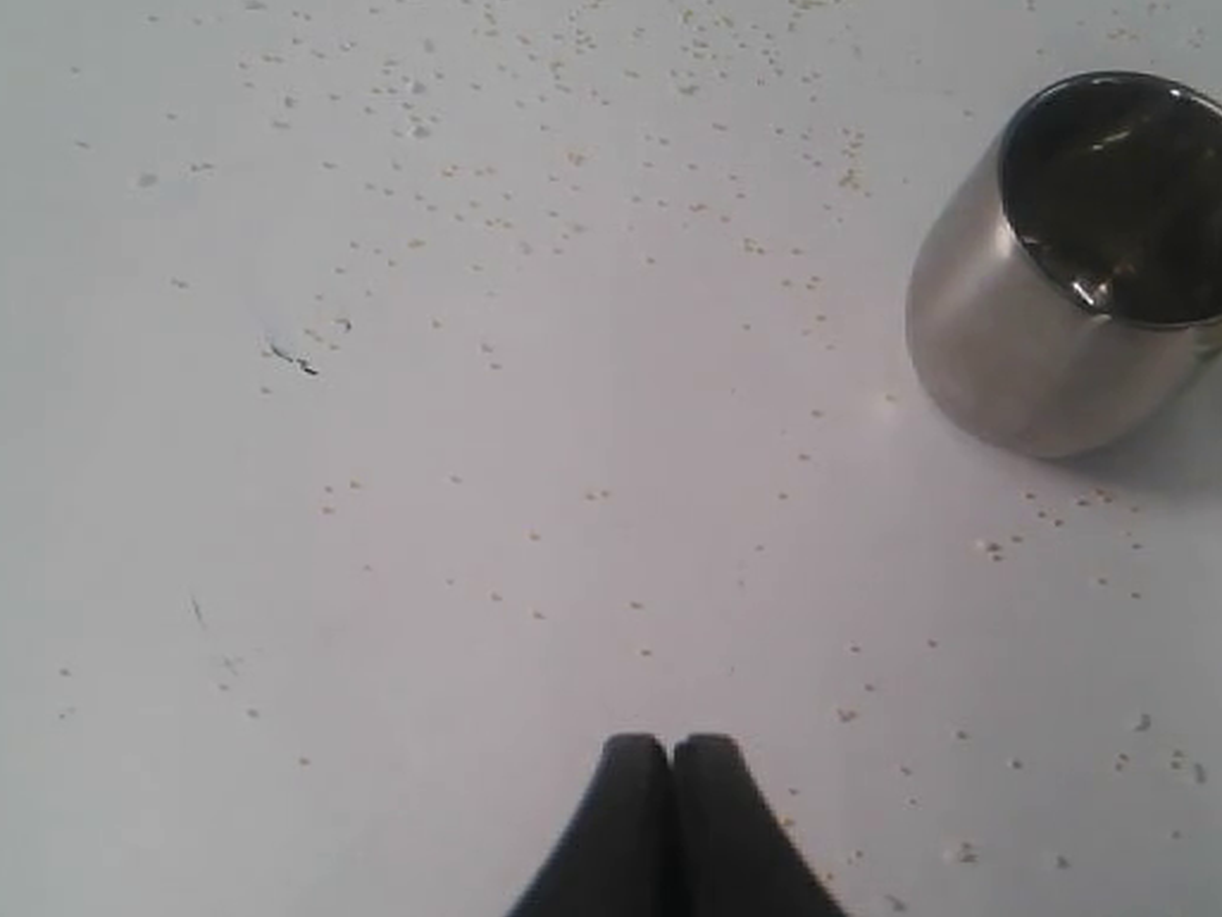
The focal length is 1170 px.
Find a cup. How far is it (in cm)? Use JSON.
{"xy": [1101, 258], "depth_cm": 29.9}
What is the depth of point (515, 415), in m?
0.301
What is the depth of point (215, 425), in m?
0.292
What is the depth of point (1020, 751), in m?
0.280
